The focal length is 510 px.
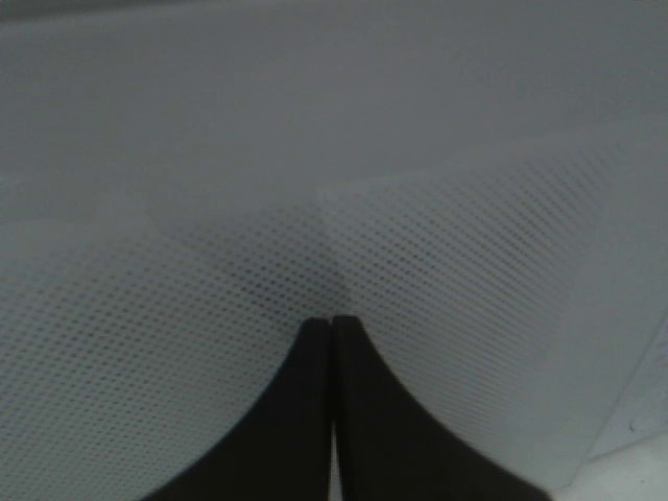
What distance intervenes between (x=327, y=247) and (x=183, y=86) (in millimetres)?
50

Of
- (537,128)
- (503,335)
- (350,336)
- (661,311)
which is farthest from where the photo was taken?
(661,311)

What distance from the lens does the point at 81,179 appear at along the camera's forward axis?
0.10 meters

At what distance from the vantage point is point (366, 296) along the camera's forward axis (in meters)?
0.14

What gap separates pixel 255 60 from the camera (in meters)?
0.10

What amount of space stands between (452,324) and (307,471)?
0.331 ft

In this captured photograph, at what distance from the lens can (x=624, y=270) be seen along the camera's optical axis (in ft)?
0.56

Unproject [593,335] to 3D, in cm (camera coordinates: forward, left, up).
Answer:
(18.7, -9.4, -3.9)

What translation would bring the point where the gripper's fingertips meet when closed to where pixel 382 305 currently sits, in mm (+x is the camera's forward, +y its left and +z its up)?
(22, -14, 10)

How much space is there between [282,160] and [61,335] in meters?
0.06

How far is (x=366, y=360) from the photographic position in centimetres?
9.5

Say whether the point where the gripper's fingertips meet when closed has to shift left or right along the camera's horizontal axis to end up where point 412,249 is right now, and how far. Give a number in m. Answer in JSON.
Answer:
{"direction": "right", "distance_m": 0.022}

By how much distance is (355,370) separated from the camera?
92 mm

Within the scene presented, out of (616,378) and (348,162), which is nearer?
(348,162)

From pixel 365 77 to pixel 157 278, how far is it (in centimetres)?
6.5

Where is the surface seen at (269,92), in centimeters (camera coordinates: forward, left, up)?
(10.8, 1.3, 2.8)

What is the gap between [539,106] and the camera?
0.13 m

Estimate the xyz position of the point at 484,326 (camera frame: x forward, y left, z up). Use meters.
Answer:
(0.162, -0.048, -0.031)

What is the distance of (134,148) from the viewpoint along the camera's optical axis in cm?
10.5

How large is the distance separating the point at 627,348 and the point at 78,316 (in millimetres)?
191

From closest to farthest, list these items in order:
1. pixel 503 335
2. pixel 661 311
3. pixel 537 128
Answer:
pixel 537 128 → pixel 503 335 → pixel 661 311

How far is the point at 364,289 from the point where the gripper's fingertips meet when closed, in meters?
0.03

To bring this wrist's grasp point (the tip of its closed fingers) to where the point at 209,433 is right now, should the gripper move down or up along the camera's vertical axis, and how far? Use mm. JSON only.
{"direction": "down", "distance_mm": 26}

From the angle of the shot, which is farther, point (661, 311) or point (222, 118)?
point (661, 311)

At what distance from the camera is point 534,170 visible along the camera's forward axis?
0.448ft

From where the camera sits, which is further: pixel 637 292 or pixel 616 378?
pixel 616 378

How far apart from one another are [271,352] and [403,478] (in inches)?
3.18
